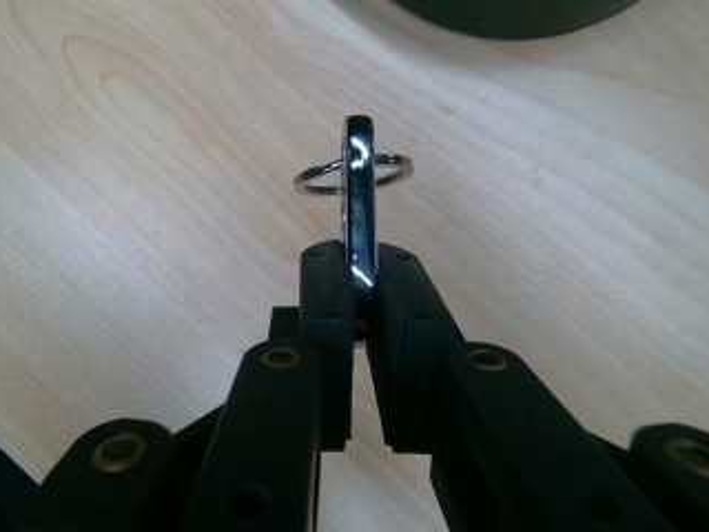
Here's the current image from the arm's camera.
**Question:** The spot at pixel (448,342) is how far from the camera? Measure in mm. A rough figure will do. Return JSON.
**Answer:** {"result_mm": 81}

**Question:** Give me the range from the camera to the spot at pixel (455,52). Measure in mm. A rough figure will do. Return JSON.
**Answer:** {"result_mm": 181}

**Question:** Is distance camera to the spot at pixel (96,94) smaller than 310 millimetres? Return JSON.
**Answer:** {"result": true}

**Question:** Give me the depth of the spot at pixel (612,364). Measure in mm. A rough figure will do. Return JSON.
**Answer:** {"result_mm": 183}

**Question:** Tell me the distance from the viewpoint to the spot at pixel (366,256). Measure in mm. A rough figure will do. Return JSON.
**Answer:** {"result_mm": 94}

